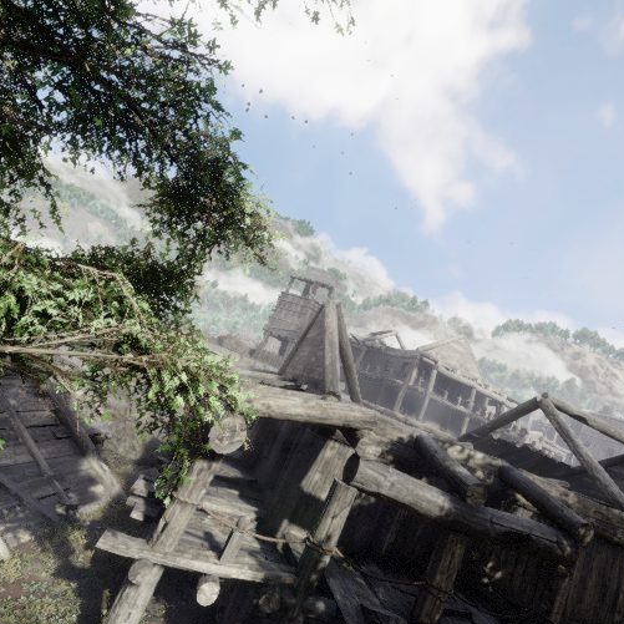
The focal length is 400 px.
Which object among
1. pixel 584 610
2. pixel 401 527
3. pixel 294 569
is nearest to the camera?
pixel 294 569

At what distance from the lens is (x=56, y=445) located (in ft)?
41.4

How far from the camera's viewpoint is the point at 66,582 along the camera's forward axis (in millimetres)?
8285

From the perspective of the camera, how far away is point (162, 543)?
226 inches

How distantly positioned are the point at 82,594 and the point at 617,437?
18675 millimetres

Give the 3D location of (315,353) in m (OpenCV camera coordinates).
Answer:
(0.10, 1.36, 12.41)

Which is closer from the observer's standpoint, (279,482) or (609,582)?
(279,482)

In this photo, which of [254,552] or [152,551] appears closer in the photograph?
[152,551]

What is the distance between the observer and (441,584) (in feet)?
21.5

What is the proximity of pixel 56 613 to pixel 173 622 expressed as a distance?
235cm

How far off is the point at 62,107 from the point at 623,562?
1517 cm

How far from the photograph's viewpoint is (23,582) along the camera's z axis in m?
7.85

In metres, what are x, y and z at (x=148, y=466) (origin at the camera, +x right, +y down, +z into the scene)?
(-7.36, 7.04, 17.23)

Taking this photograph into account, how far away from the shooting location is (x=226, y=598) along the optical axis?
8.62m

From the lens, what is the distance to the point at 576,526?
7.27m

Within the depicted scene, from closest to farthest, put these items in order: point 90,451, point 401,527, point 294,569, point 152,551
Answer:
point 152,551, point 294,569, point 401,527, point 90,451

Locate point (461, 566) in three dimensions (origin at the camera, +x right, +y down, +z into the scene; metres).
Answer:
(3.46, 5.94, 8.95)

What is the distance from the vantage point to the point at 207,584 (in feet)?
18.0

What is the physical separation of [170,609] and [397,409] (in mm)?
21963

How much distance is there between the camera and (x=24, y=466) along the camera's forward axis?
10.9 m

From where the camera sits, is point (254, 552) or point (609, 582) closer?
point (254, 552)

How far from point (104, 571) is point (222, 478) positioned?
3.45m

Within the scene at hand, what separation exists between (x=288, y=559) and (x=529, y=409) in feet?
40.9
